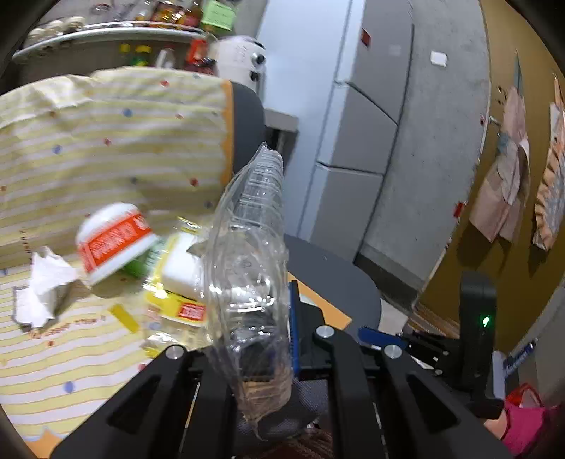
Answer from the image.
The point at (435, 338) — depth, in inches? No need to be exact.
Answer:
7 inches from the camera.
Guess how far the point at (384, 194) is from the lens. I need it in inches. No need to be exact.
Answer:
The depth is 41 inches.
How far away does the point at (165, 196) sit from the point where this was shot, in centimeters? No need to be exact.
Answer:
Its depth is about 35 centimeters.
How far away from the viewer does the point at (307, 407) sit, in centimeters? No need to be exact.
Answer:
The depth is 17 centimeters.
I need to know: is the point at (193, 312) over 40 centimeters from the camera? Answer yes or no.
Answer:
no
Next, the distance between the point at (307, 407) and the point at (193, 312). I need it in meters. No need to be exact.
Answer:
About 0.15 meters, straight-line.
